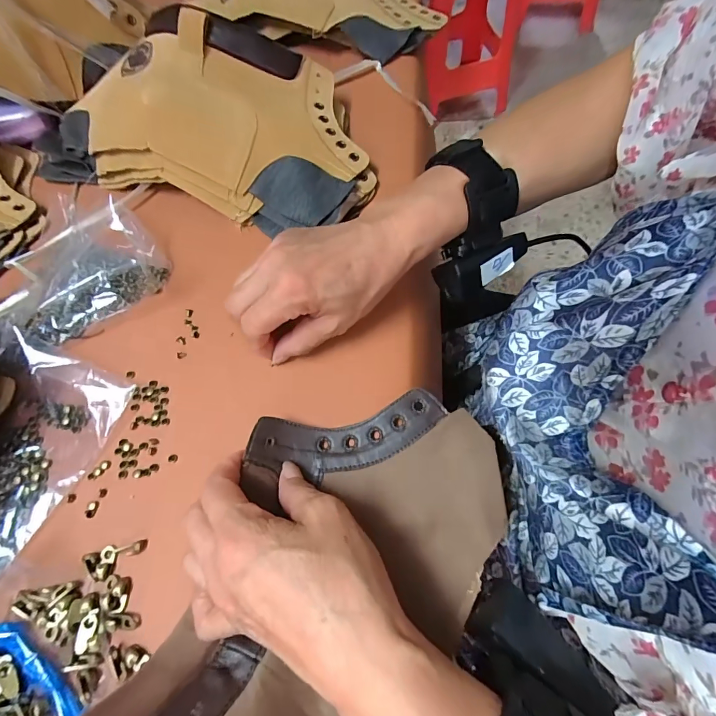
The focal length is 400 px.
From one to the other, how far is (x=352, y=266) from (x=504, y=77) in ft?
4.771

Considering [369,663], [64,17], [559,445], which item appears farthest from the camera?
[64,17]

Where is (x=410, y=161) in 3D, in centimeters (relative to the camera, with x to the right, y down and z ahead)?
(6.8, -25.7, 52.5)

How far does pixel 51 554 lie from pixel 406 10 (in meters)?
0.595

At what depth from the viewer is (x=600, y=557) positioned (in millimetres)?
182

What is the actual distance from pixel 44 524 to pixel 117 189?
29.1 centimetres

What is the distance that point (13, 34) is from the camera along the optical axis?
0.347 meters

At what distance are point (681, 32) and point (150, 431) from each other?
0.387m

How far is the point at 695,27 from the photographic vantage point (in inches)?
8.11

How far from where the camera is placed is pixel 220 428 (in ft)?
0.897

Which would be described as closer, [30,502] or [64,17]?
[30,502]

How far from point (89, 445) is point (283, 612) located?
194 millimetres

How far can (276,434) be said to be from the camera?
252 mm

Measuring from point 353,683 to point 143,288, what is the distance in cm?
30.2

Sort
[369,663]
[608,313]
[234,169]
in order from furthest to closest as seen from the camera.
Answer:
[234,169] > [608,313] > [369,663]

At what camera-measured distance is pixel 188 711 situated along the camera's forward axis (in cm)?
17.7

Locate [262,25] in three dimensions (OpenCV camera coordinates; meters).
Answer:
(-0.100, -0.347, 0.419)

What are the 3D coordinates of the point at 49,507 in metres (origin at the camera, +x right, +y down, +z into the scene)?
(-0.196, 0.095, 0.255)

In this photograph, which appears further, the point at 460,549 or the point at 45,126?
the point at 45,126

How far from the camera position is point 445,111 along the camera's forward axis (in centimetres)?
141.0

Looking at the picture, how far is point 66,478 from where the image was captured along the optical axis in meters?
0.264

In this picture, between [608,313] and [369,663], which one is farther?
[608,313]

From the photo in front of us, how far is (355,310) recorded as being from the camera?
0.847ft
